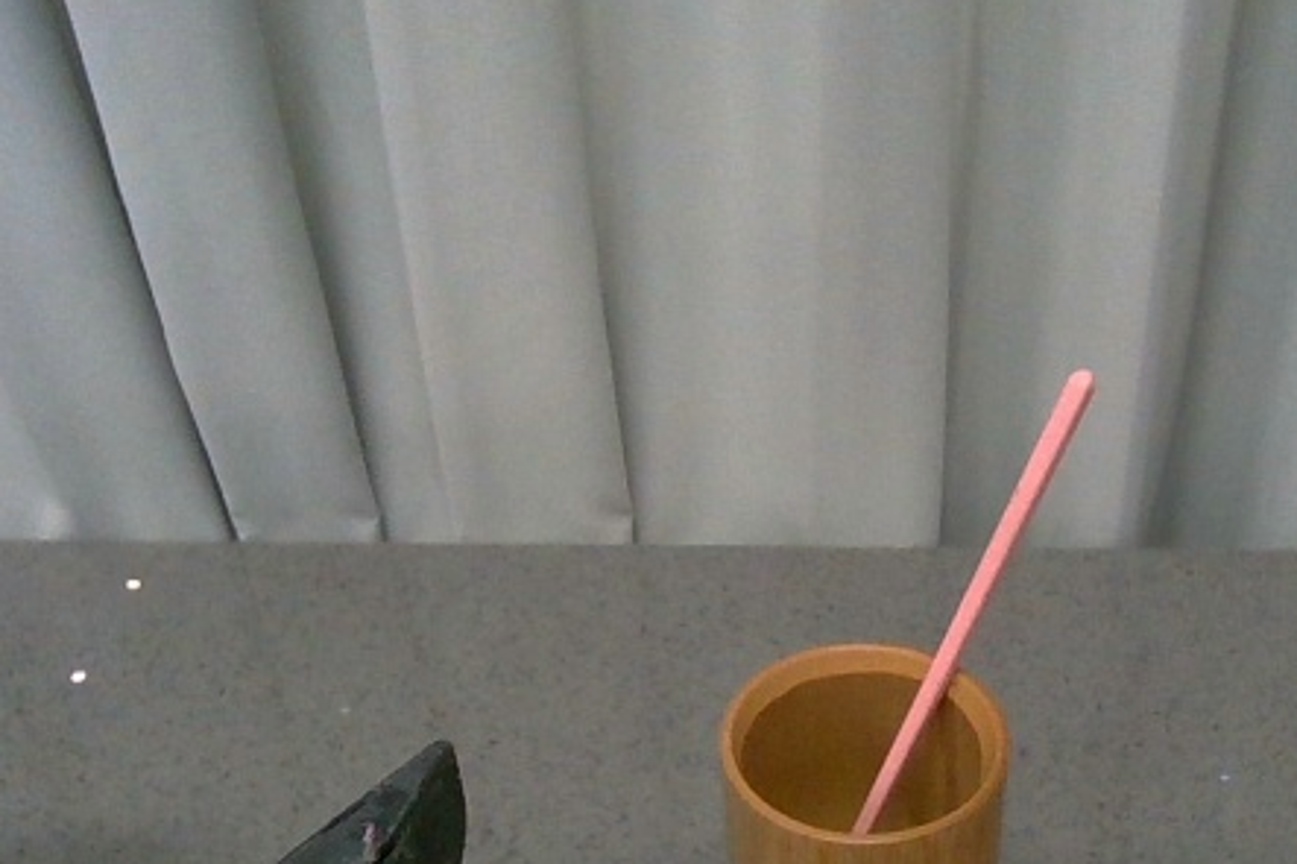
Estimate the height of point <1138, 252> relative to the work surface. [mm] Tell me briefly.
Its height is 165 mm.
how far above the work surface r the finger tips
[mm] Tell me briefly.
The drop is 279 mm.
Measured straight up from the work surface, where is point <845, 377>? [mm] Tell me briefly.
Its height is 102 mm.
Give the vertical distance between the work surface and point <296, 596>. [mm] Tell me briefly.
Its height is 0 mm.
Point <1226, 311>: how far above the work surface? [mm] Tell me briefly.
Its height is 112 mm.
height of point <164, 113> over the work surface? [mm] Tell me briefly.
Its height is 237 mm.
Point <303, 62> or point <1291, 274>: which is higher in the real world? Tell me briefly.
Point <303, 62> is higher.
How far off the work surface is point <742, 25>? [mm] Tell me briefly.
It's 266 mm up.
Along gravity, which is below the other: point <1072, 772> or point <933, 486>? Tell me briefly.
It's point <1072, 772>.
